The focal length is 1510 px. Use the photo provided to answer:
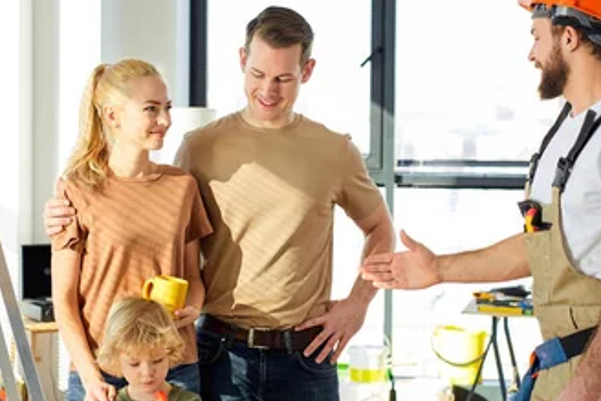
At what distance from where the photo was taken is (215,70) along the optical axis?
737cm

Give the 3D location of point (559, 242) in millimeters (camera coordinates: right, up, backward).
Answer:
(488, -79, -2867)

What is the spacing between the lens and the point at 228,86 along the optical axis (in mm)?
7359

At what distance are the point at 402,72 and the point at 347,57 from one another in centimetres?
27

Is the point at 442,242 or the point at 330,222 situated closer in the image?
the point at 330,222

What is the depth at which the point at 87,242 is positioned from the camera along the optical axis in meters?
3.18

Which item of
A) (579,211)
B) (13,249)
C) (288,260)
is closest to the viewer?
(579,211)

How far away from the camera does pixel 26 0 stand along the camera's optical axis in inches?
257

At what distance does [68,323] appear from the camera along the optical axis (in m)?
3.17

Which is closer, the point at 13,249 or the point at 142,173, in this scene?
the point at 142,173

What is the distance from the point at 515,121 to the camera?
723 cm

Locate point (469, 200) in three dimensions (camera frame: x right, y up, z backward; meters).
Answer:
(0.81, 0.00, -7.22)

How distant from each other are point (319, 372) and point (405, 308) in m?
3.93

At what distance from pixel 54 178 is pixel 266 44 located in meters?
3.50

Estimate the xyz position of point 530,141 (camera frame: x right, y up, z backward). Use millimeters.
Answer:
(1090, 278, -7215)

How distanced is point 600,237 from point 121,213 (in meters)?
1.00

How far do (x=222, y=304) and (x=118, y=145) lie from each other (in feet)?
1.41

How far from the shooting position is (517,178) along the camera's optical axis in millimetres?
7124

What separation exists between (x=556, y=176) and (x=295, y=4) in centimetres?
454

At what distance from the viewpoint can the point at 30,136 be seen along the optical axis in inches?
260

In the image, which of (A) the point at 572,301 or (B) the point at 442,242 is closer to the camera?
(A) the point at 572,301

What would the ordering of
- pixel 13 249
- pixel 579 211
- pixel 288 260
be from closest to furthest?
pixel 579 211
pixel 288 260
pixel 13 249

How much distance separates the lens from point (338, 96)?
7.29 meters
